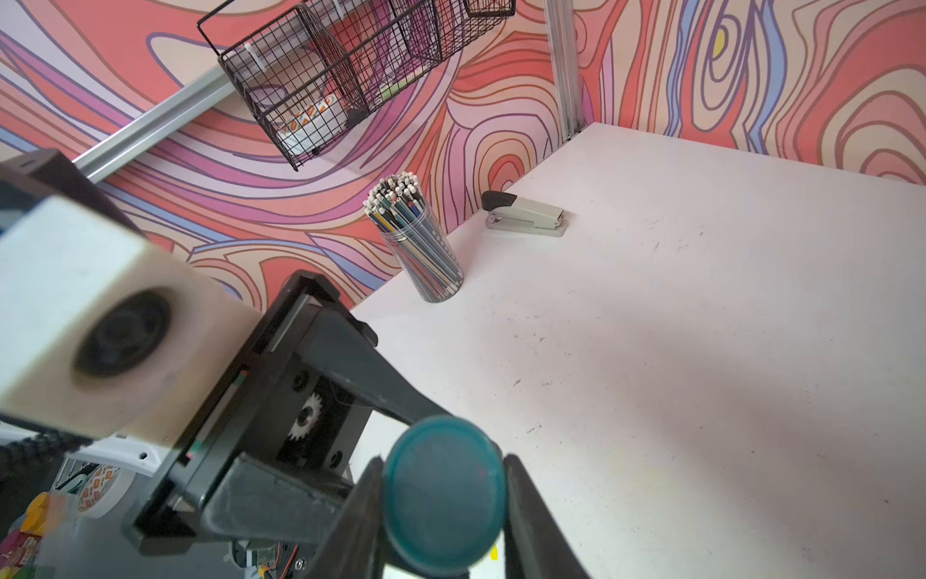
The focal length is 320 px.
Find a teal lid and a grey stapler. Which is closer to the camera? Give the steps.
Teal lid: pixel (445, 491), depth ≈ 8.1 cm
Grey stapler: pixel (516, 213), depth ≈ 54.7 cm
Compare the depths: 8.1 < 54.7
Answer: teal lid
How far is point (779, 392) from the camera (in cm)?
29.2
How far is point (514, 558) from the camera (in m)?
0.078
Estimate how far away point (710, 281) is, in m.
0.379
